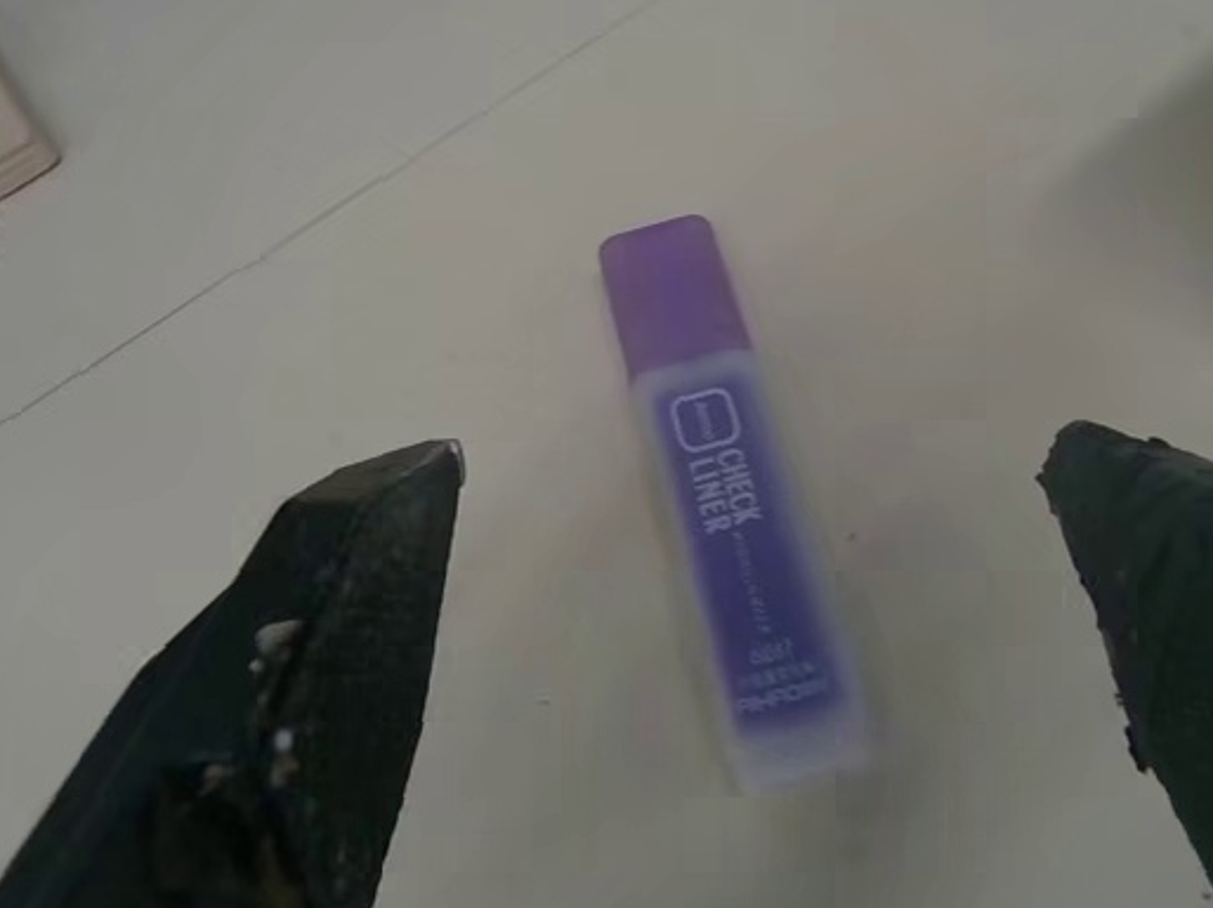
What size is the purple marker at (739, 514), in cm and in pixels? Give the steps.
Physical size: about 11.3 cm
Edge pixels: (663, 225), (808, 777)
Apparent size = sqrt((808 - 663)^2 + (777 - 225)^2) = 571 px
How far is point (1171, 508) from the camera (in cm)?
7.8
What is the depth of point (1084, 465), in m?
0.094
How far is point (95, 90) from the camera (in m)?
0.262
